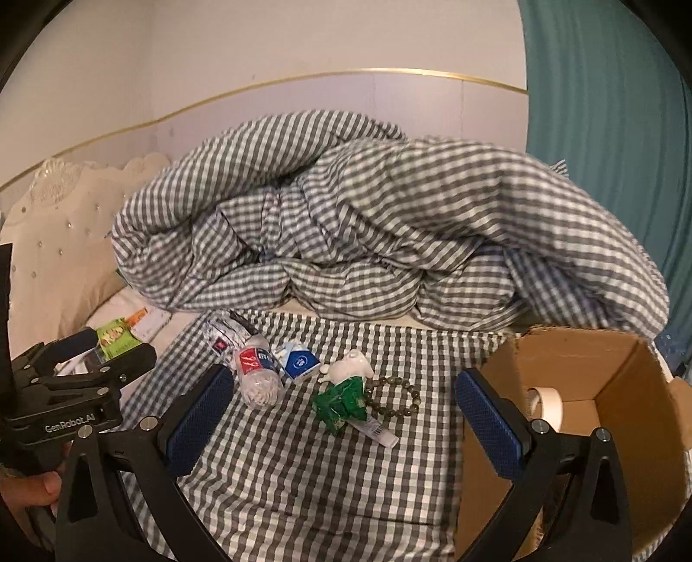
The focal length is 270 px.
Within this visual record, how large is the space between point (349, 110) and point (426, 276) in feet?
3.198

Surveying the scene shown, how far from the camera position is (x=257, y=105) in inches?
41.47

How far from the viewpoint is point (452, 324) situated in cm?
44.8

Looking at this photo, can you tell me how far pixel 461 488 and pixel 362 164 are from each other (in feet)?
1.539

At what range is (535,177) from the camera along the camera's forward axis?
26.0 cm

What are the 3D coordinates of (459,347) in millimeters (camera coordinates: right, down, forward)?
(192, 98, 420)

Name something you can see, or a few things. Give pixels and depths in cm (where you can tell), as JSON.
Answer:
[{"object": "cardboard box", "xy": [605, 389]}, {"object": "checked cloth", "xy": [302, 476], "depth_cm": 27.0}, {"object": "green packet", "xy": [341, 400], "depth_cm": 32.6}]

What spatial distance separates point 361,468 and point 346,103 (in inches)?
51.00

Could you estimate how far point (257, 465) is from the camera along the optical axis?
0.280 metres

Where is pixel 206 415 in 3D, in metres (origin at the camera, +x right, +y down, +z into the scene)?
(-0.052, 0.046, 0.082)

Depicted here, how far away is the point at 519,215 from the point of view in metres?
0.293

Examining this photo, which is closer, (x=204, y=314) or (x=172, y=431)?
(x=172, y=431)

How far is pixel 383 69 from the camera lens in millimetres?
872

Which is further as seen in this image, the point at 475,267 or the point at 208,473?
the point at 475,267

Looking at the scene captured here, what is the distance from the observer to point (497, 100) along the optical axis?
0.832 metres

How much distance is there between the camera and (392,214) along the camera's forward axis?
0.404 meters

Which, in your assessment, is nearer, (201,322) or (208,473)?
(208,473)

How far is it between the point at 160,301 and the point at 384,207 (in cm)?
49.5
